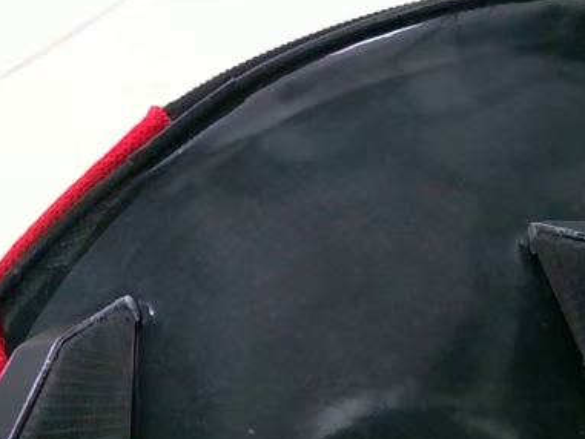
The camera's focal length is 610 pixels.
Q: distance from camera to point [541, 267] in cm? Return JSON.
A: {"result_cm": 9.9}
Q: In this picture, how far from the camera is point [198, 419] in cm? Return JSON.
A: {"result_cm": 9.3}
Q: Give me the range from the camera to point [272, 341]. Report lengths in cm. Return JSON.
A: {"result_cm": 9.8}
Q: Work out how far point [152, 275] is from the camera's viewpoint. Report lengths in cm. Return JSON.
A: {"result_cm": 10.5}
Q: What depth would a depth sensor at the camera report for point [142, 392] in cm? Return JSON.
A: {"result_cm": 9.6}
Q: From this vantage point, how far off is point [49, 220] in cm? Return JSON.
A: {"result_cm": 10.7}
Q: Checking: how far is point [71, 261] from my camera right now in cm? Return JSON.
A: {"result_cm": 10.7}
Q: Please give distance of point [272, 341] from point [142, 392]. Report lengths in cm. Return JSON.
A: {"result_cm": 2.3}
